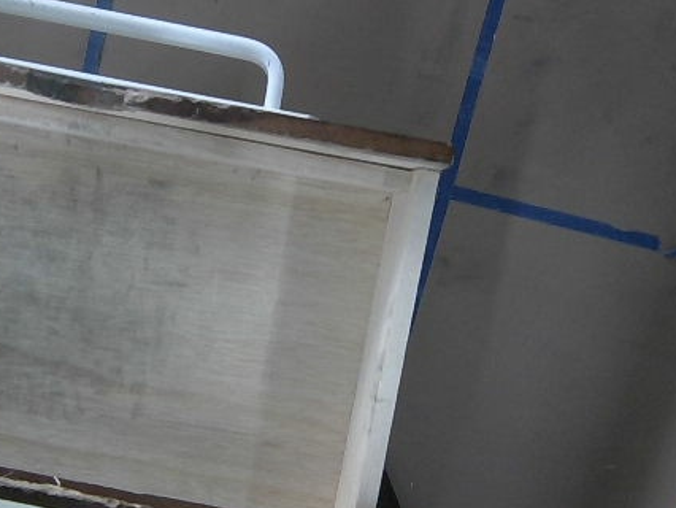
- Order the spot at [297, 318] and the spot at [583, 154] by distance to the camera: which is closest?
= spot at [297, 318]
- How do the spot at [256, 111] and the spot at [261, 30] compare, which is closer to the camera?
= spot at [256, 111]
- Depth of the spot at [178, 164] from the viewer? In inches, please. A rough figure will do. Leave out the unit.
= 14
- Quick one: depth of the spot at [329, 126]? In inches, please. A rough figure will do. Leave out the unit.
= 12
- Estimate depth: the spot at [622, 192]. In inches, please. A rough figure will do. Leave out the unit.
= 20
